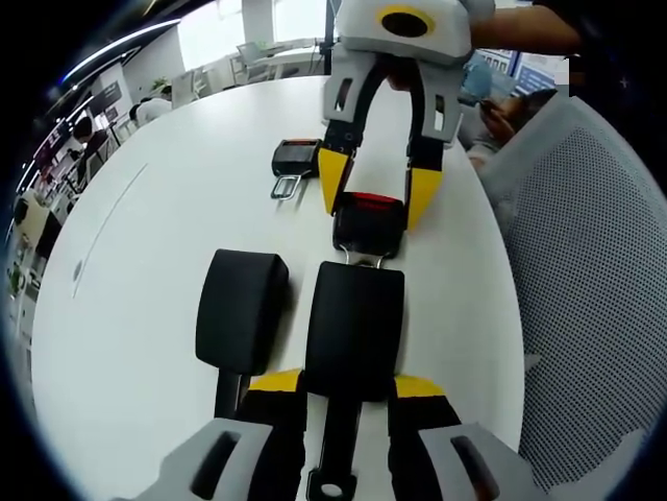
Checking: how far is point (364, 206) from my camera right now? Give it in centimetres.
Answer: 15.3 cm
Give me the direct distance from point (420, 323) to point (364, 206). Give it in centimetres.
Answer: 9.0 cm
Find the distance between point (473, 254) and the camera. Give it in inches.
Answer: 6.6 in
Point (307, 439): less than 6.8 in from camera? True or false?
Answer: true
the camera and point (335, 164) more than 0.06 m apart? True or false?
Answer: true
